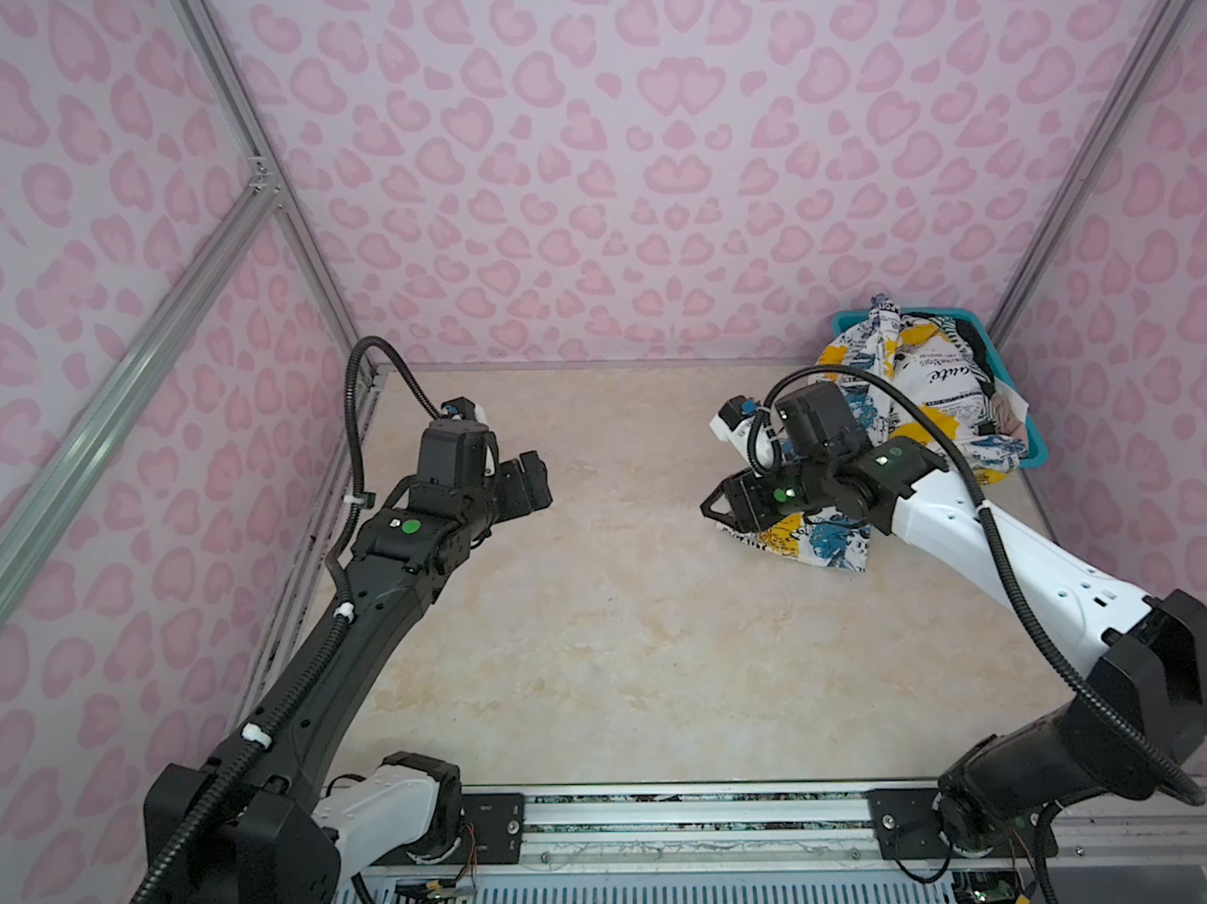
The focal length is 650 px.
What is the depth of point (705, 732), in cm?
81.8
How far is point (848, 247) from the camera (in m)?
1.079
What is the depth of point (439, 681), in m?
0.864
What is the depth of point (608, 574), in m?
0.959
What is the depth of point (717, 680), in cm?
86.4
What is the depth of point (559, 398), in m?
1.192
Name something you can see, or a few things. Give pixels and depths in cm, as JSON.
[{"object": "teal plastic laundry basket", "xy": [841, 323], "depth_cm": 115.6}]
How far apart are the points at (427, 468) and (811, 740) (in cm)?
58.7
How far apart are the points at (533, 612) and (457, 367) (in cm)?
54.5
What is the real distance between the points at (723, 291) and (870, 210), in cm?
27.0
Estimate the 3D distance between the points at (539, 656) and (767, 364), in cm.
68.5
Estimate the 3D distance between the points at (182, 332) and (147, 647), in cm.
36.7
